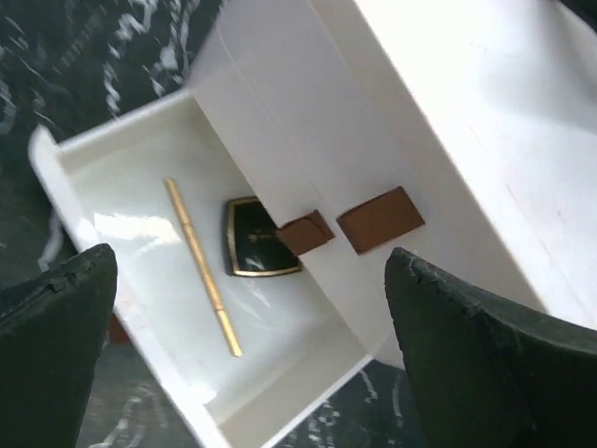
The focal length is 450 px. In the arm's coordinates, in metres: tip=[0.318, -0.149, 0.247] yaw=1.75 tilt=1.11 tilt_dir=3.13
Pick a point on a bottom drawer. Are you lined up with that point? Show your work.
Bottom drawer: pixel (244, 396)
Where the gripper would land if lowered vertically: (149, 278)
Offset right in the image ≈ 0.082 m
Offset up in the image ≈ -0.095 m
Image right, in the arm's axes = (cos(yaw), sin(yaw)) = (cos(1.75), sin(1.75)) = (-0.178, 0.984)
Image up, in the arm's axes = (-sin(yaw), cos(yaw)) = (-0.984, -0.178)
Move = offset right * image right + offset up * image up = 0.082 * (-0.178, 0.984) + (-0.095) * (-0.984, -0.178) = (0.079, 0.098) m
Goal = tip + move = (0.318, -0.149) + (0.079, 0.098) = (0.397, -0.051) m
Length of the move = sqrt(0.079^2 + 0.098^2) = 0.126 m
Lined up (within 0.02 m)? 0.126 >= 0.02, so no
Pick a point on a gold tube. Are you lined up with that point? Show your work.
Gold tube: pixel (211, 288)
Where the gripper would land if lowered vertically: (149, 278)
Offset right in the image ≈ 0.051 m
Offset up in the image ≈ -0.007 m
Image right, in the arm's axes = (cos(yaw), sin(yaw)) = (cos(1.75), sin(1.75)) = (-0.178, 0.984)
Image up, in the arm's axes = (-sin(yaw), cos(yaw)) = (-0.984, -0.178)
Move = offset right * image right + offset up * image up = 0.051 * (-0.178, 0.984) + (-0.007) * (-0.984, -0.178) = (-0.002, 0.051) m
Goal = tip + move = (0.318, -0.149) + (-0.002, 0.051) = (0.316, -0.098) m
Length of the move = sqrt((-0.002)^2 + 0.051^2) = 0.051 m
Lined up (within 0.02 m)? 0.051 >= 0.02, so no
